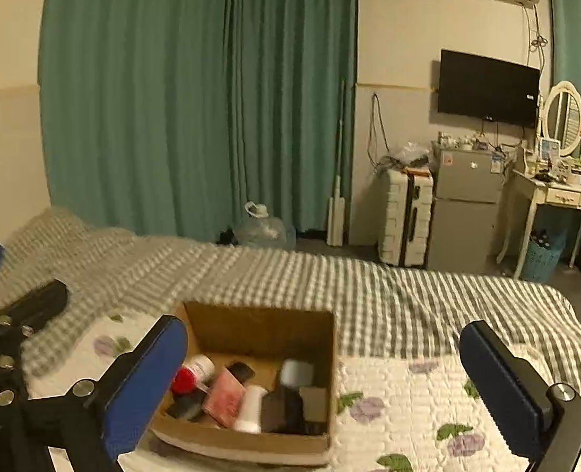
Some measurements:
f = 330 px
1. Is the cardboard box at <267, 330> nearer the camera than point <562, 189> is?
yes
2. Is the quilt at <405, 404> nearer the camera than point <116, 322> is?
yes
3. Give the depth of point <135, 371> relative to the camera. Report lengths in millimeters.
Somewhere near 75 millimeters.
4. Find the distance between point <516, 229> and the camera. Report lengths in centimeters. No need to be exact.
Point <516, 229> sits about 187 centimeters away.
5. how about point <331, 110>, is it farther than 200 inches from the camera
no
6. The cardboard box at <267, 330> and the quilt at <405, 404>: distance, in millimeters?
221 millimeters
